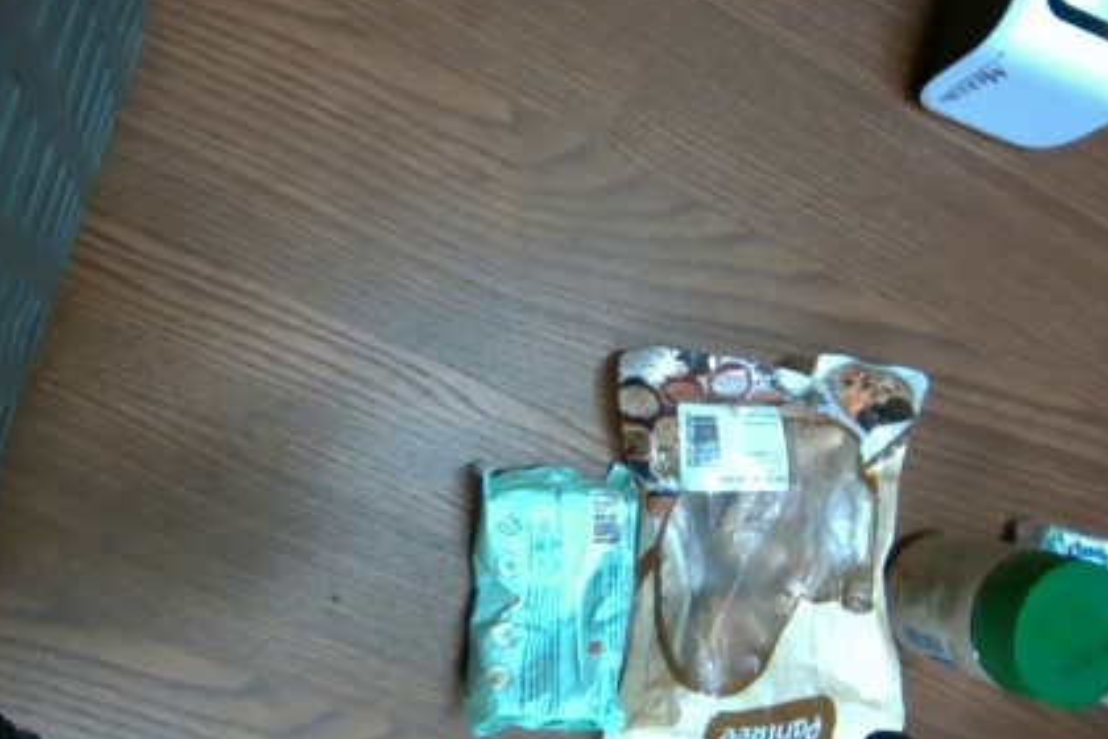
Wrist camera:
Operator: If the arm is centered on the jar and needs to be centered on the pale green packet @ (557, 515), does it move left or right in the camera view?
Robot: left
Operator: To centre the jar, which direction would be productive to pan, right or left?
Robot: right
